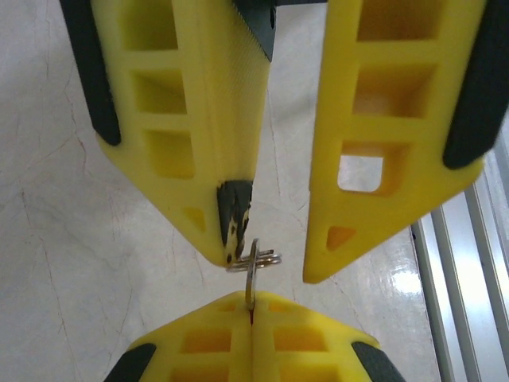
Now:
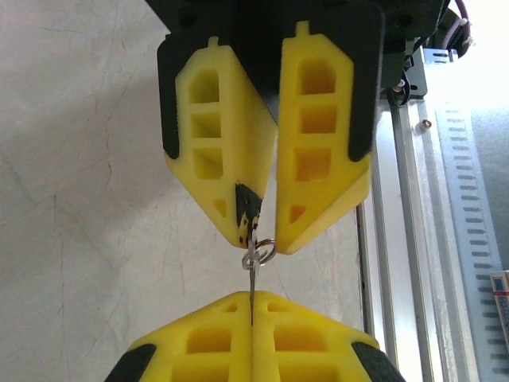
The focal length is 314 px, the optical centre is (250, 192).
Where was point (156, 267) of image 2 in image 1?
[164, 258]
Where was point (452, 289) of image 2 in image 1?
out of view
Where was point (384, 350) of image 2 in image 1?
[450, 310]
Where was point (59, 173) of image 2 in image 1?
[20, 163]
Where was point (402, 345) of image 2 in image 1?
[470, 302]
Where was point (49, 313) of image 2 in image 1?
[49, 332]
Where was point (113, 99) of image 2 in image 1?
[67, 56]
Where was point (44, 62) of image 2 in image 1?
out of view
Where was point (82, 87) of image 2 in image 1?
[23, 47]
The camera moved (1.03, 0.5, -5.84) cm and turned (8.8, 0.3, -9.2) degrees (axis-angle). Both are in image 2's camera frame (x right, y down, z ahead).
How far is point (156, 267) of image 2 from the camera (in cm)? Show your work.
Match in image 1: (164, 258)
Lens distortion: small
Without the rotation = (164, 258) rotated by (-8.8, -0.3, 9.2) degrees = (145, 295)
Shift in y = 295 - 267 = 28 px
Pixels from centre = 295 - 192 = 103 px
Depth = (focal length · move down - pixels from centre · move ahead) / shift = (314 · 0.5 - 103 · (-5.84)) / 28 = (157 - (-601.52)) / 28 = 758.52 / 28 = 27.1 cm
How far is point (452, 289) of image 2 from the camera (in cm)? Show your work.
Match in image 1: out of view, so can't triangulate
Estimated depth ≈ 28.2 cm
